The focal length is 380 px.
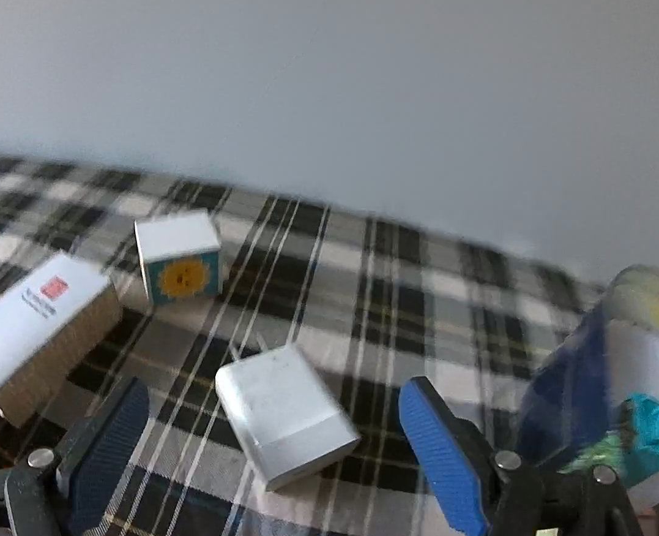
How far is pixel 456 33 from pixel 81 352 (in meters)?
0.245

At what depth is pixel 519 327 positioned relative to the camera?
0.197 metres

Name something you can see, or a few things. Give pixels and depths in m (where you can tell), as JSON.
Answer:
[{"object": "round tin", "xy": [574, 391]}, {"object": "white charger block", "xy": [287, 424], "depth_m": 0.110}, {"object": "white box", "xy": [36, 329], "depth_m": 0.105}, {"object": "teal block", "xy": [651, 424]}]

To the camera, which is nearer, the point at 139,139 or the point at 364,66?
the point at 364,66

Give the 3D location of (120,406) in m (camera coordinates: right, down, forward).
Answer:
(-0.053, 0.036, 0.082)

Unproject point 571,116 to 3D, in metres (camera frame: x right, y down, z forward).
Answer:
(0.159, -0.095, 0.191)

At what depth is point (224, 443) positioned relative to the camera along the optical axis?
11.9cm

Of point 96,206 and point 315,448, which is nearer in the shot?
point 315,448

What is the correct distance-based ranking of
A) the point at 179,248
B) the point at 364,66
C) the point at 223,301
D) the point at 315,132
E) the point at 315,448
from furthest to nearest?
the point at 315,132, the point at 364,66, the point at 223,301, the point at 179,248, the point at 315,448

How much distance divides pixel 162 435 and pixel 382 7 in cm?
23.1

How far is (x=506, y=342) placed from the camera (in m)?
0.186

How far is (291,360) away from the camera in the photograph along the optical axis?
128 millimetres

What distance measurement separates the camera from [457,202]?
0.242 meters

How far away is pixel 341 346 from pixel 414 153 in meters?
0.132

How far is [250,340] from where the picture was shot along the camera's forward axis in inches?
6.13

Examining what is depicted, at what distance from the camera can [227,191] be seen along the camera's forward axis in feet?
0.791

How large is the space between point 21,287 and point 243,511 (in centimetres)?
12.4

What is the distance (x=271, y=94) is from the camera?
0.695 ft
